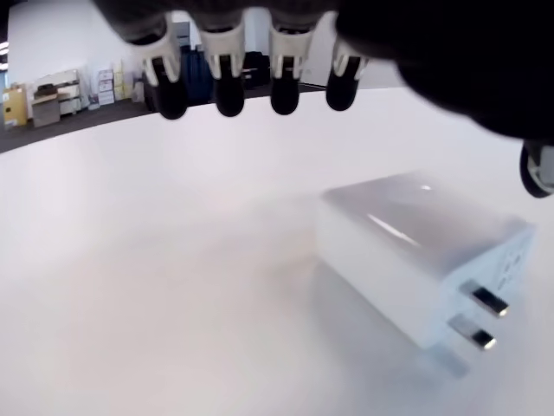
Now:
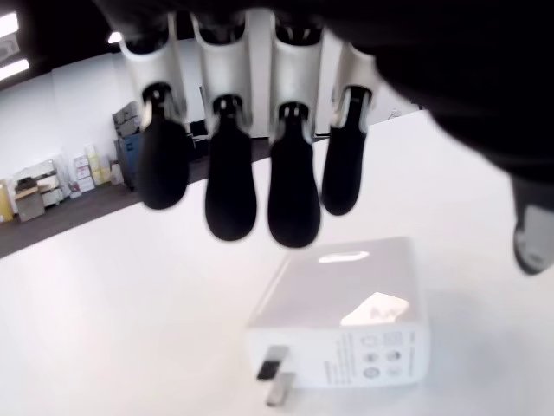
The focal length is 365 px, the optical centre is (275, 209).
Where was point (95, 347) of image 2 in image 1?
[74, 234]
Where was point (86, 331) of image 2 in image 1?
[70, 219]
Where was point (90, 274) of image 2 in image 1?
[88, 169]
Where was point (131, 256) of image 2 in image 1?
[132, 158]
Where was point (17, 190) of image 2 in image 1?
[36, 95]
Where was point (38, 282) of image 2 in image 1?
[36, 173]
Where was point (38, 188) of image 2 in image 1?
[57, 96]
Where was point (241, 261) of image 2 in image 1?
[239, 176]
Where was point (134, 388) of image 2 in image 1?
[100, 276]
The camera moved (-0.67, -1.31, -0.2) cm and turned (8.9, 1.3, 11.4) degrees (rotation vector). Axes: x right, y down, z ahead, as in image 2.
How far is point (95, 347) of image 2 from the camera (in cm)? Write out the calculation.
In image 1: (74, 234)
Lens distortion: too large to triangulate
Depth ≈ 15.6 cm
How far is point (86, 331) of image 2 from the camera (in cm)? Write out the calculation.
In image 1: (70, 219)
Lens distortion: too large to triangulate
Depth ≈ 17.2 cm
